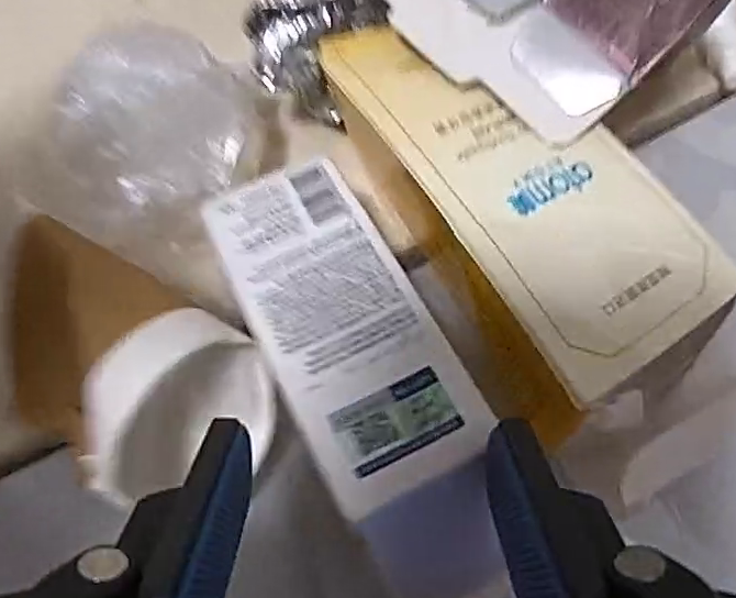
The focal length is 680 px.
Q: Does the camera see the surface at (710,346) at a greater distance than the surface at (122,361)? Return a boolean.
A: True
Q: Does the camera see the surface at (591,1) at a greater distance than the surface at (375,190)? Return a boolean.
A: False
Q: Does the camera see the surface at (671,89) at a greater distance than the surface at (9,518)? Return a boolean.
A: True
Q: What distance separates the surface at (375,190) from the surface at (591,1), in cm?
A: Approximately 8.5 cm.
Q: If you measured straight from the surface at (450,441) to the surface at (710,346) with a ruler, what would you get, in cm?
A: Approximately 9.3 cm.
